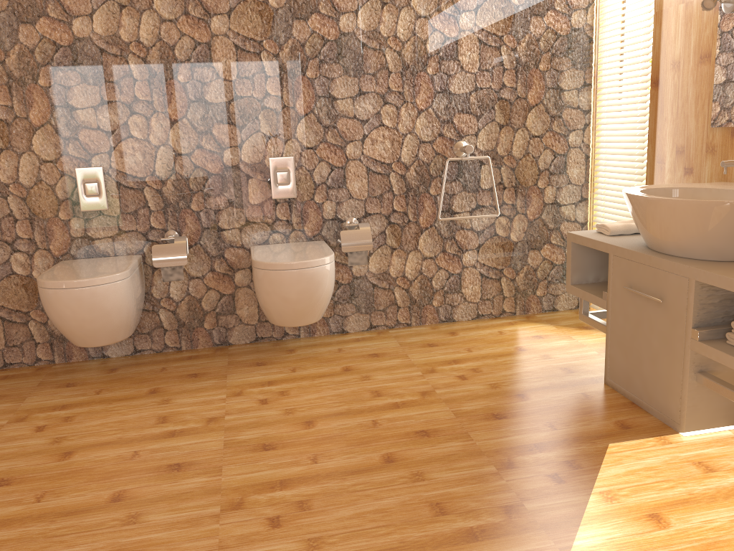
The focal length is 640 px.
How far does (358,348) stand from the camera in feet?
10.2

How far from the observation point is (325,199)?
317cm

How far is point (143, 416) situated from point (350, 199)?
142cm

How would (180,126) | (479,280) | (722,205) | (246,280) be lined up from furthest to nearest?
(479,280) → (246,280) → (180,126) → (722,205)

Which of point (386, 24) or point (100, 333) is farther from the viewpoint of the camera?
point (386, 24)

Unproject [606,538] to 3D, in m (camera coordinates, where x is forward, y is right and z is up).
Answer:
(1.61, 0.61, -0.67)

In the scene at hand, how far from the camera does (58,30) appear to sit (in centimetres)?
279

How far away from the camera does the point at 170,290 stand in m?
3.11

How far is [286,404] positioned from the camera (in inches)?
98.5

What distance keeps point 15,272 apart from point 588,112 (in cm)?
295

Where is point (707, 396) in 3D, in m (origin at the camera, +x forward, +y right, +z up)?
(2.09, 1.12, -0.40)

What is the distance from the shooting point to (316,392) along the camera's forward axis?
2.61 meters

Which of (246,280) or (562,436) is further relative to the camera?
(246,280)

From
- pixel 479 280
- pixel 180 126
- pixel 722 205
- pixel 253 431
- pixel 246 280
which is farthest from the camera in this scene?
pixel 479 280

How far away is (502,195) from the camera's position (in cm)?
334

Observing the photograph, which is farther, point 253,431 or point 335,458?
point 253,431

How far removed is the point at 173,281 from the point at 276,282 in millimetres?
681

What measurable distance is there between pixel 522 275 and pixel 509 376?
0.92 metres

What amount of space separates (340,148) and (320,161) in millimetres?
119

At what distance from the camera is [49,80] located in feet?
9.25

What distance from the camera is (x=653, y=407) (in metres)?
2.26

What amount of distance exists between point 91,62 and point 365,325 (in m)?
1.79

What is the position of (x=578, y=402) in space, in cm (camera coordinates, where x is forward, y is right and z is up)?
(240, 80, -48)
